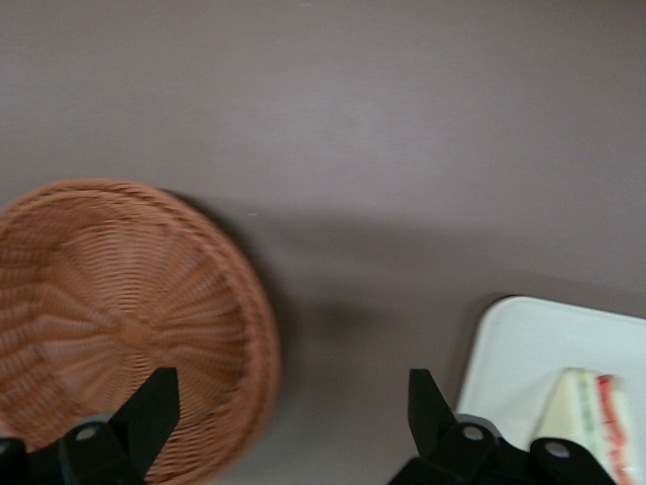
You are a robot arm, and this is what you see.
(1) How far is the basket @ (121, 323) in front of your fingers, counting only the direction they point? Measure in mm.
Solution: 209 millimeters.
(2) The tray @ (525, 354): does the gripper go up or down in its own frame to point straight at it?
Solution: Down.
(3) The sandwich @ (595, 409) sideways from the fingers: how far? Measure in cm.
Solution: Right 24.5 centimeters.
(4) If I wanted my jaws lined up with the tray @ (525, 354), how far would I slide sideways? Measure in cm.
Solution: Right 19.6 centimeters.
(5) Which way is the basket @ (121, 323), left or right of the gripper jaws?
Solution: Left.
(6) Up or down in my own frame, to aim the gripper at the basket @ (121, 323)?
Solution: Down.
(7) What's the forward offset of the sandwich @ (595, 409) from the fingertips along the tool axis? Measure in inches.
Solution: 6.0 inches.
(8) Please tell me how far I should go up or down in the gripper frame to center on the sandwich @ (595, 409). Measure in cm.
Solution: Down 11.4 centimeters.
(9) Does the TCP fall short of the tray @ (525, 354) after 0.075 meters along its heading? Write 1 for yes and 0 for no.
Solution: 1
